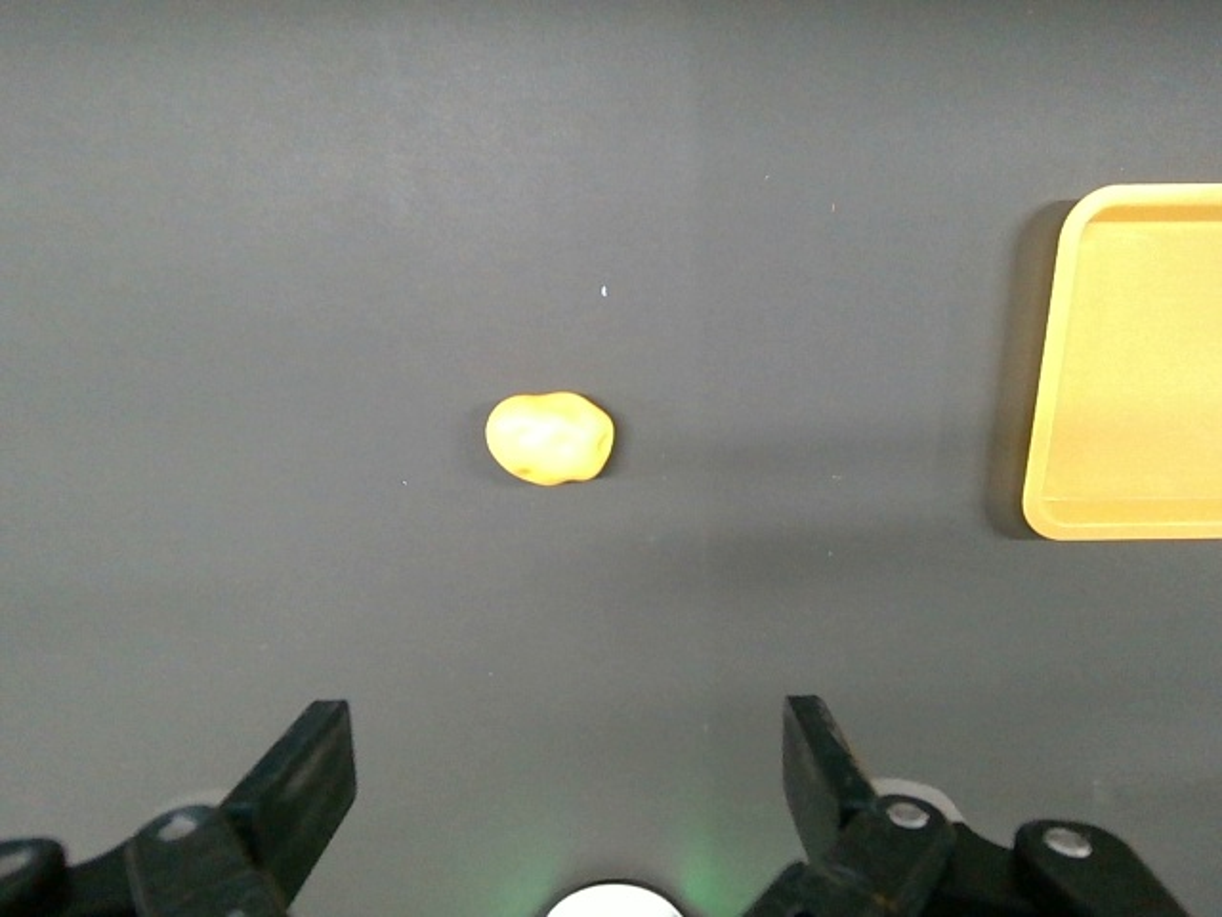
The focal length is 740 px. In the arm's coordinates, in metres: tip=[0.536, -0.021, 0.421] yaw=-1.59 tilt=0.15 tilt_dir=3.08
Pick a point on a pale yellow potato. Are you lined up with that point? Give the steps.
Pale yellow potato: at (554, 438)
Spot straight below the gripper: (606, 426)
Gap right in the image ≈ -0.036 m
Gap up in the image ≈ -0.006 m
Image right, in the arm's axes = (cos(yaw), sin(yaw)) = (cos(-1.59), sin(-1.59)) = (-0.019, -1.000)
Image up, in the arm's axes = (-sin(yaw), cos(yaw)) = (1.000, -0.019)
Move = gap right × image right + gap up × image up = -0.036 × (-0.019, -1.000) + (-0.006) × (1.000, -0.019) = (-0.005, 0.036) m
Goal = tip + move = (0.536, -0.021) + (-0.005, 0.036) = (0.531, 0.015) m
Distance to move = √((-0.005)² + 0.036²) = 0.036 m
Lined up (within 0.02 m)? 0.036 ≥ 0.02, so no
